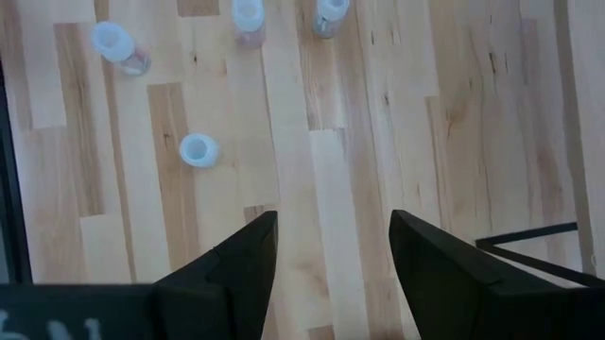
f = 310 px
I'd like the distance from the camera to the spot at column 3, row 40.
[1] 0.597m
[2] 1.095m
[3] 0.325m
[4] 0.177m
3
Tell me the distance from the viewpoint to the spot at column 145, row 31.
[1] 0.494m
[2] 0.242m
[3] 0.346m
3
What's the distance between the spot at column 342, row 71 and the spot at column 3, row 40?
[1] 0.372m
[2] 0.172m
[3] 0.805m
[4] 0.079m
1
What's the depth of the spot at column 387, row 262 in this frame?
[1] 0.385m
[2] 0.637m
1
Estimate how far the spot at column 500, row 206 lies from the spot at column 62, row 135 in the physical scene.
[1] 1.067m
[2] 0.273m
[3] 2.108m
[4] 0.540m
4
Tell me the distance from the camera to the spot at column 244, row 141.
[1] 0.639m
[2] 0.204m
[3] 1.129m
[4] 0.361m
4
